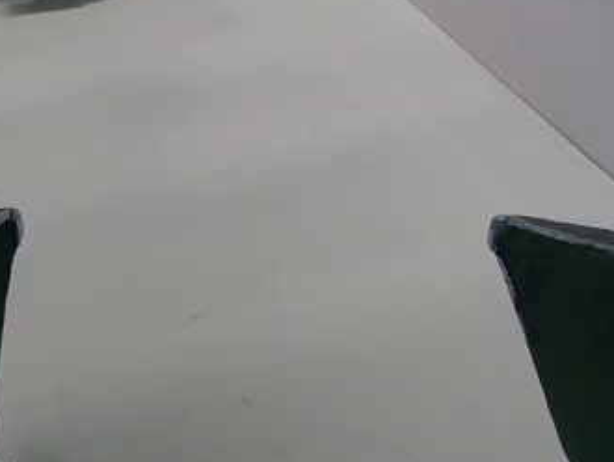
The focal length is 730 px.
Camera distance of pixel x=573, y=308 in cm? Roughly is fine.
9 centimeters
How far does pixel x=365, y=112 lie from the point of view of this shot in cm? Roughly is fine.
38 centimeters
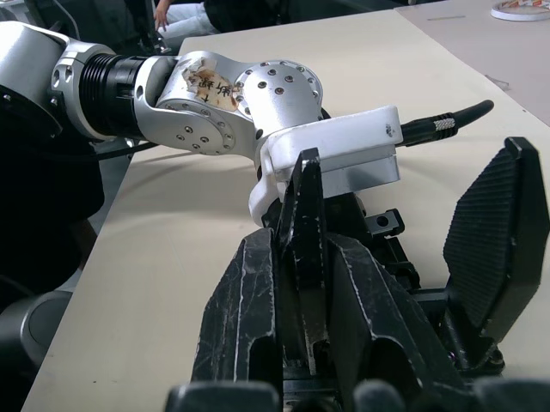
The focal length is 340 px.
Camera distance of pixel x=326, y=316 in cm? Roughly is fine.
8 centimeters
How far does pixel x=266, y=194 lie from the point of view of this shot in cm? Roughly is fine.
17 centimeters
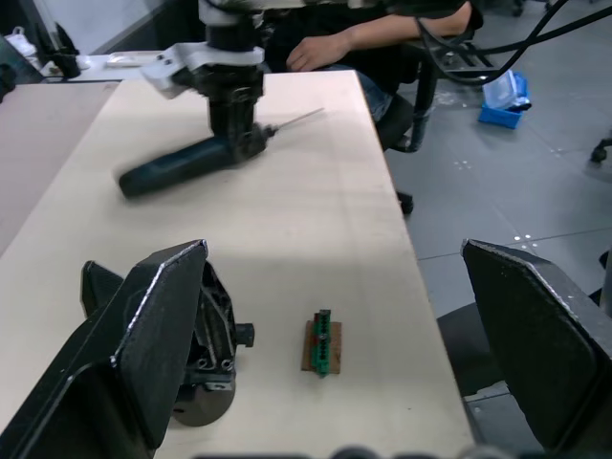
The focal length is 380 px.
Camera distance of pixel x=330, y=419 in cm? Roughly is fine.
24 centimeters
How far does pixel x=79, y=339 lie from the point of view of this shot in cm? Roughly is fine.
6 centimeters
